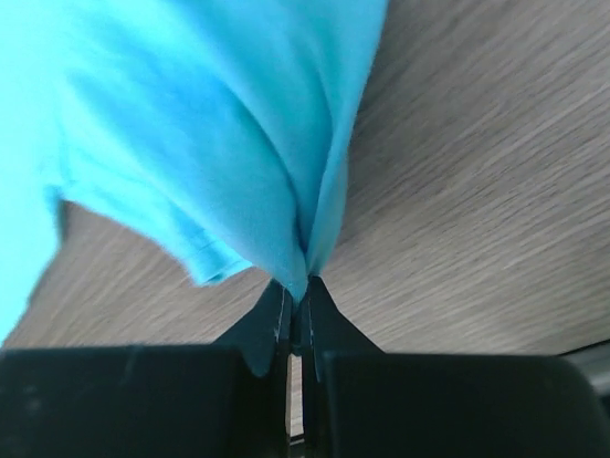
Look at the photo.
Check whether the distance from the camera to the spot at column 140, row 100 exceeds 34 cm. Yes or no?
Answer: No.
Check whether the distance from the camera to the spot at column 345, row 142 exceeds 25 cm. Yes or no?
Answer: No.
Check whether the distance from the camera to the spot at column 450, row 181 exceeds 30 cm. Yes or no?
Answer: No.
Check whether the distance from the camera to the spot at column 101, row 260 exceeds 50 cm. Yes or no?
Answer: No.
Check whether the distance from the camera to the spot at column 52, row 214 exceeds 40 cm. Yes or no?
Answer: No.
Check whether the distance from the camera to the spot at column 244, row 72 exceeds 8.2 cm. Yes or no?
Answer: Yes.
